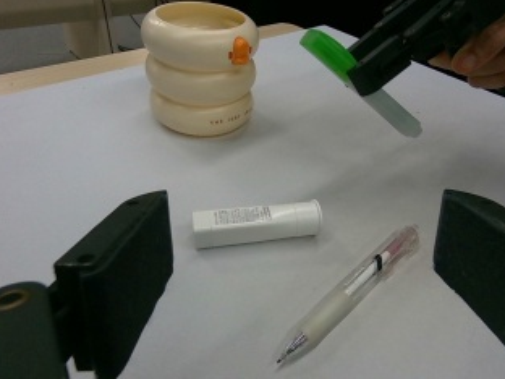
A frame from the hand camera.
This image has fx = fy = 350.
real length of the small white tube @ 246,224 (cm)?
Somewhere around 8.6 centimeters.
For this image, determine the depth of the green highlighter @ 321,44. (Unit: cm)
About 23.0 centimeters.
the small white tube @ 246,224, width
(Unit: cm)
Probably around 2.3 centimeters.
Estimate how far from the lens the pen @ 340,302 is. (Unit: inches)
About 8.7 inches from the camera.
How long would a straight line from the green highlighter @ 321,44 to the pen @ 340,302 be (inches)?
Looks like 6.6 inches.
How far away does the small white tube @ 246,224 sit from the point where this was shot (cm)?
Its depth is about 23.5 centimeters.
